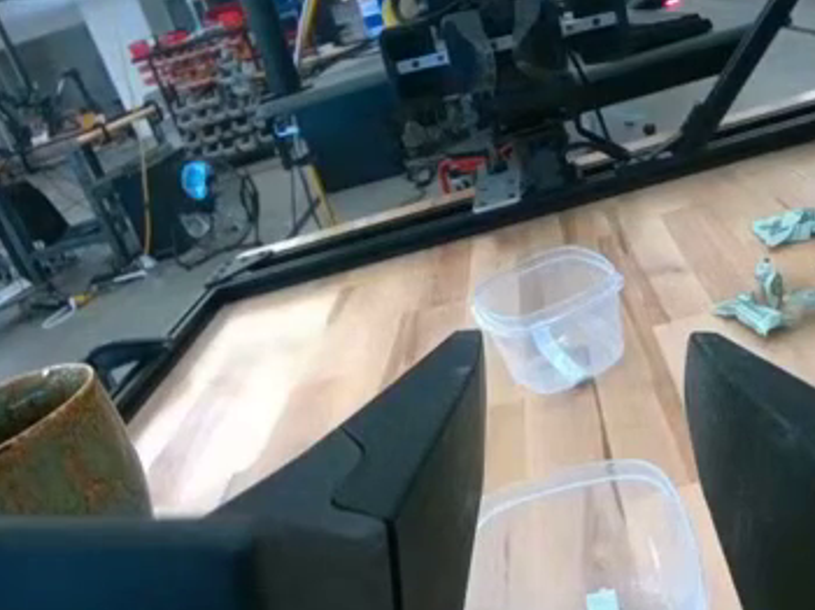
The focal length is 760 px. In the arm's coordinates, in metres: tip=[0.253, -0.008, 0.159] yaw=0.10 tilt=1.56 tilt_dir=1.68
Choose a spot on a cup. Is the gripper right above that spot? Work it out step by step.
Cup: at (24, 455)
Where the gripper would land: below the image
Gap right in the image ≈ -0.260 m
Gap up in the image ≈ 0.175 m
Image right, in the arm's axes = (cos(yaw), sin(yaw)) = (cos(0.10), sin(0.10)) = (0.995, 0.100)
Image up, in the arm's axes = (-sin(yaw), cos(yaw)) = (-0.100, 0.995)
Move = gap right × image right + gap up × image up = -0.260 × (0.995, 0.100) + 0.175 × (-0.100, 0.995) = (-0.276, 0.148) m
Goal = tip + move = (0.253, -0.008) + (-0.276, 0.148) = (-0.023, 0.140) m
Distance to move = √((-0.276)² + 0.148²) = 0.313 m
Lined up (within 0.02 m)? 0.313 ≥ 0.02, so no
